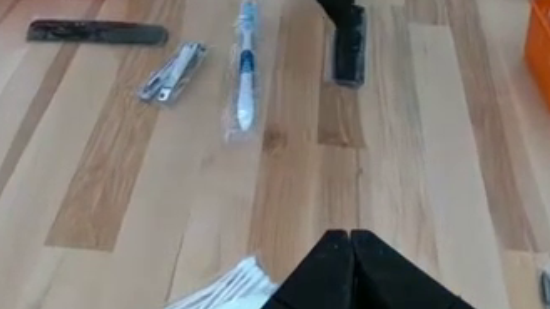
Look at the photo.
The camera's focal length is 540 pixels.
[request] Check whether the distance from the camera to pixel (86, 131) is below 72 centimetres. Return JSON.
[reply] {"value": true}
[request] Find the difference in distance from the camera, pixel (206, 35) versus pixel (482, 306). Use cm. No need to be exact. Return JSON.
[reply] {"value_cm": 18}
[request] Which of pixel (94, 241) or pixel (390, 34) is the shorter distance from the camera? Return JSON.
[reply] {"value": "pixel (94, 241)"}
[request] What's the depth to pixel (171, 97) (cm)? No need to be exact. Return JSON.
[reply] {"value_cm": 46}
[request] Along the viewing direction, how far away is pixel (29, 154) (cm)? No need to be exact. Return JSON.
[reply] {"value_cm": 41}
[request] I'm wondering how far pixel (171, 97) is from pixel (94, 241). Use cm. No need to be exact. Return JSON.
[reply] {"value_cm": 14}
